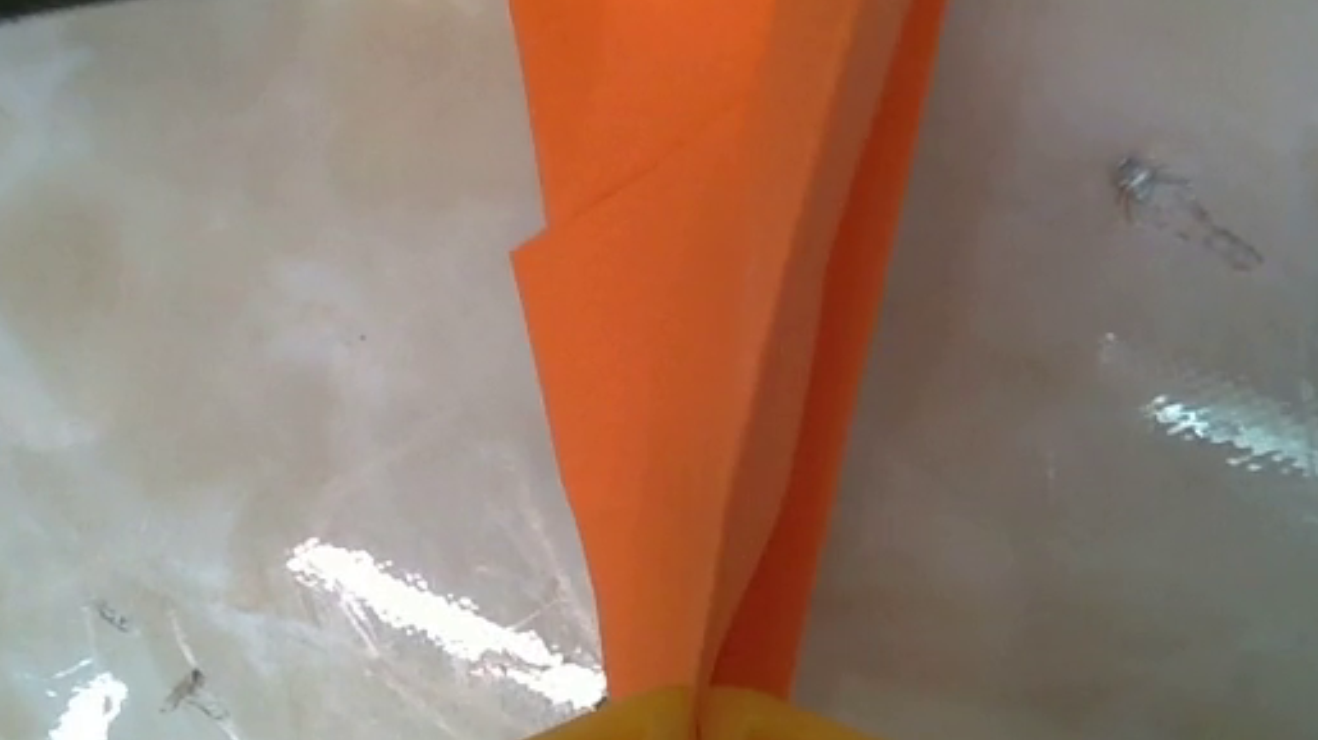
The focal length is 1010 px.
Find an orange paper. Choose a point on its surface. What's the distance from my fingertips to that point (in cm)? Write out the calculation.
Where the fingertips would meet: at (701, 734), depth ≈ 9.3 cm
Orange paper: at (730, 34), depth ≈ 9.9 cm
Forward = object depth - fingertip depth = 9.9 - 9.3 = 0.6 cm
Right of the fingertips ≈ 0.3 cm
Down from the fingertips ≈ -6.7 cm
Total distance = sqrt(forward^2 + right^2 + down^2) = sqrt(0.6^2 + 0.3^2 + (-6.7)^2) = 6.7 cm
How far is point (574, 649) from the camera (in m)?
0.112
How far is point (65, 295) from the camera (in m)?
0.125
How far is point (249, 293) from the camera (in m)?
0.119
